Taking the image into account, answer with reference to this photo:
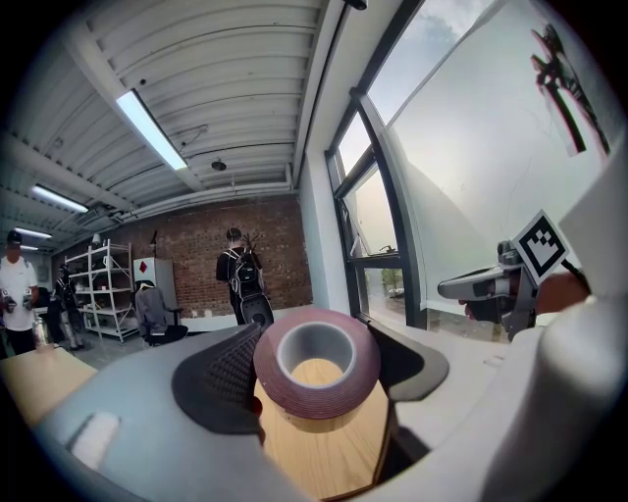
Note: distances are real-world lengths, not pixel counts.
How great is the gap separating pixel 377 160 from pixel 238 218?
258.6 centimetres

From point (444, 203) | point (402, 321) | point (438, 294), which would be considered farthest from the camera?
point (402, 321)

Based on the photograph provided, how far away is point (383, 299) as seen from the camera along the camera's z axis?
143.7cm

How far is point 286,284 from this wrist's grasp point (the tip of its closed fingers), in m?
2.733

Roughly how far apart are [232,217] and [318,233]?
190.8 cm

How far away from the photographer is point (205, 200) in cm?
239.8

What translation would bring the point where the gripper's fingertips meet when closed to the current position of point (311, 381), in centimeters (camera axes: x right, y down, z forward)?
(-1.9, 41.3, 31.3)

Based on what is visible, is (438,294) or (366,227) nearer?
(438,294)

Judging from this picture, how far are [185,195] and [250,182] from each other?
128.7 centimetres

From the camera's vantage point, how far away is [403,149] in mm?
780

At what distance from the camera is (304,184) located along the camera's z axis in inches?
87.40

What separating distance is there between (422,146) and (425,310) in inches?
39.72

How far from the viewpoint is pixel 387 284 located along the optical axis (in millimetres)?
1353

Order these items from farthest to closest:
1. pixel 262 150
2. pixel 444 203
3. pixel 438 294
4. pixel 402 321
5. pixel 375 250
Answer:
pixel 262 150, pixel 375 250, pixel 402 321, pixel 438 294, pixel 444 203

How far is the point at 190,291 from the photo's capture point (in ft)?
7.630

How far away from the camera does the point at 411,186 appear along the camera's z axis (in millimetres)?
806

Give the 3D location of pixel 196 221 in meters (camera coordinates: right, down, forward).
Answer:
(-2.356, -0.594, 2.470)

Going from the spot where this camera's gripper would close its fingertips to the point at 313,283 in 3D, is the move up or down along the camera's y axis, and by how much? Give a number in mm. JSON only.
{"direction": "down", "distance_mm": 537}

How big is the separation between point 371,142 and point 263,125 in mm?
1480

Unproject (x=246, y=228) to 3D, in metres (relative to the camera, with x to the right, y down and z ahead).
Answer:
(-1.297, -0.417, 2.663)

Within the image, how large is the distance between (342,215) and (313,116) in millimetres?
1205

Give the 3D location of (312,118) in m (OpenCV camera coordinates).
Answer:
(-0.026, -1.507, 1.345)

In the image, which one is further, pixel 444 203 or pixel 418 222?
pixel 418 222

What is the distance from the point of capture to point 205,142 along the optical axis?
4.941ft

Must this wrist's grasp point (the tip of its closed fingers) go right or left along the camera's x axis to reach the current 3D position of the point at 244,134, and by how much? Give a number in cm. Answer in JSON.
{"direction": "left", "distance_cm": 95.8}

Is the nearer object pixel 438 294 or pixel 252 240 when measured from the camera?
pixel 438 294

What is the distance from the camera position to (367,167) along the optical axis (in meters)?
1.116
